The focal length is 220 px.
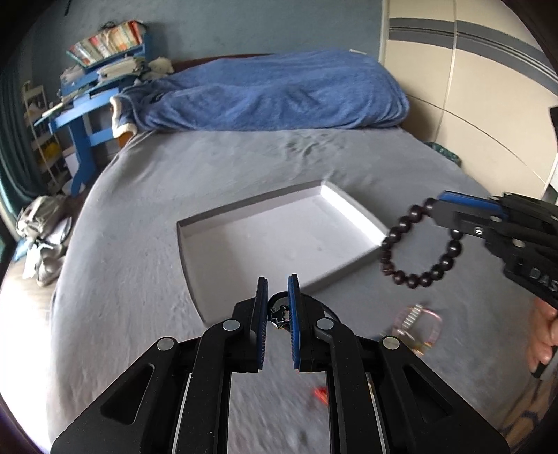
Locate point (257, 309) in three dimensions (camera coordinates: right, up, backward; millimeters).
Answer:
(-9, -35, -90)

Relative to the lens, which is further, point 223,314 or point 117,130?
point 117,130

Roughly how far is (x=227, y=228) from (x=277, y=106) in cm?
66.9

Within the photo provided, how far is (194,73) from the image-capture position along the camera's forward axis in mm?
847

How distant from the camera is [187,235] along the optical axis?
33.9 centimetres

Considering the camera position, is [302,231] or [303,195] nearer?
[302,231]

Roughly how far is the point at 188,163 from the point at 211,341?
0.577 m

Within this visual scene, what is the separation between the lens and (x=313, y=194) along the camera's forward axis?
0.427 metres

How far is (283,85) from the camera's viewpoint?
2.607ft

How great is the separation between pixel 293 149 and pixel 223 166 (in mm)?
217

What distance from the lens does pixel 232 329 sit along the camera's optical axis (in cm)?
7.5

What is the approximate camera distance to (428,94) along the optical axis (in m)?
1.054

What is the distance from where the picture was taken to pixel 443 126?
3.394ft

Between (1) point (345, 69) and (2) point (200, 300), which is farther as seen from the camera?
(1) point (345, 69)

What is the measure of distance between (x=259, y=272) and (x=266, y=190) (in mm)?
208

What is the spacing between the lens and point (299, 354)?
6.8 centimetres

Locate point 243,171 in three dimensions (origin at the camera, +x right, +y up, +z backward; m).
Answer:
(-0.086, 0.143, -0.501)
